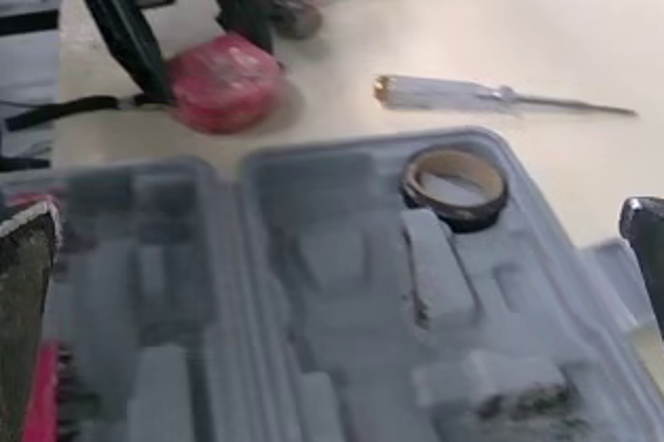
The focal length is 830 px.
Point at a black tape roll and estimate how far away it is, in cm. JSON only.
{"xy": [453, 166], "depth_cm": 35.1}
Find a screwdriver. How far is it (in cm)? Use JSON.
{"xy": [396, 91], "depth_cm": 40.9}
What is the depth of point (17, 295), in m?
0.086
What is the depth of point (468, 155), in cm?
35.2
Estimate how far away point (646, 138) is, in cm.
39.0
